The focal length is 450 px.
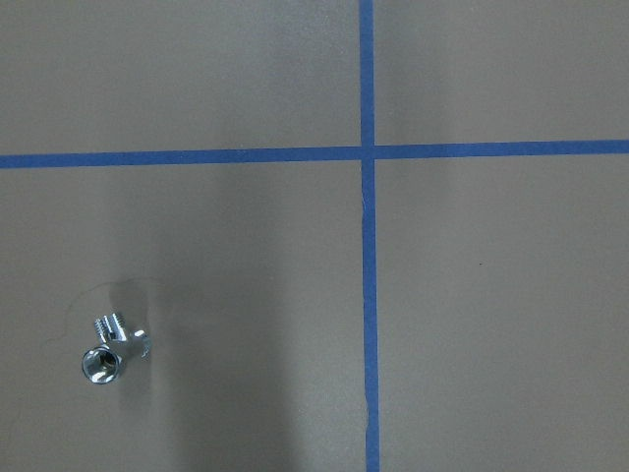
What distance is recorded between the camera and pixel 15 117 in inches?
13.41

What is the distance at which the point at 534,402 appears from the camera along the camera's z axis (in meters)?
0.337

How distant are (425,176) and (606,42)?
16.6cm

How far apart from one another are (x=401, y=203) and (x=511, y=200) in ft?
0.266

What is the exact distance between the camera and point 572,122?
33.4 centimetres

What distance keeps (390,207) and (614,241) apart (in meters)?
0.167

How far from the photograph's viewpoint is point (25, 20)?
1.114 feet

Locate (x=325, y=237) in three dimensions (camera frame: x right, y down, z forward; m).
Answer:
(0.008, 0.002, 0.338)

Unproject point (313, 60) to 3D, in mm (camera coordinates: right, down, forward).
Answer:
(-1, -129, 336)

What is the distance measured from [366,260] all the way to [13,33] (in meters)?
0.316

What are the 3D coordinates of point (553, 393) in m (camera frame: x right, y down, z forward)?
(0.178, 0.119, 0.337)

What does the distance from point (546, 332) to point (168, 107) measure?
0.328 m

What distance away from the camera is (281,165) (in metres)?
0.338

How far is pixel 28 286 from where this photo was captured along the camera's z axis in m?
0.342

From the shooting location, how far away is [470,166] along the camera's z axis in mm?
336

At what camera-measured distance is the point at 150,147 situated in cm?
33.9

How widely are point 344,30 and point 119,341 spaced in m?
0.272

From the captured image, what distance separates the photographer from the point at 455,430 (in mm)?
338
